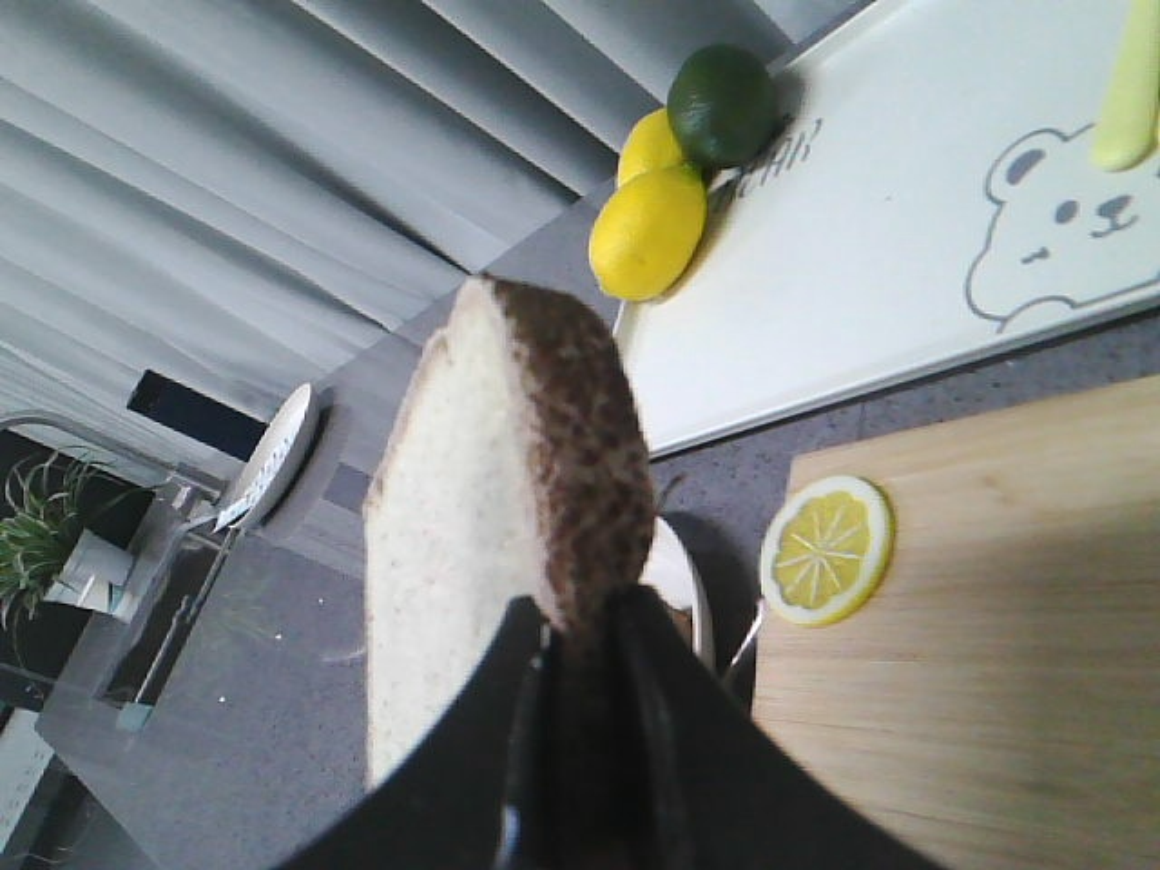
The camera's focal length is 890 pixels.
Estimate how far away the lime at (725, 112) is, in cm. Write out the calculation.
Real size ~ 6.9 cm
Edge pixels: (696, 54), (748, 159)
Apparent size = sqrt((748 - 696)**2 + (159 - 54)**2) = 117 px
Distance from the camera = focal length * real size / apparent size = 890 * 6.9 / 117 = 52.5 cm
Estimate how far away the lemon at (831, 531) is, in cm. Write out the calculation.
Real size ~ 5.7 cm
Edge pixels: (801, 624), (850, 476)
Apparent size = sqrt((850 - 801)**2 + (624 - 476)**2) = 156 px
Distance from the camera = focal length * real size / apparent size = 890 * 5.7 / 156 = 32.5 cm
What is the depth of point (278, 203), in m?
0.90
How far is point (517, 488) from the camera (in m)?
0.12
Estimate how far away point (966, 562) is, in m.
0.28
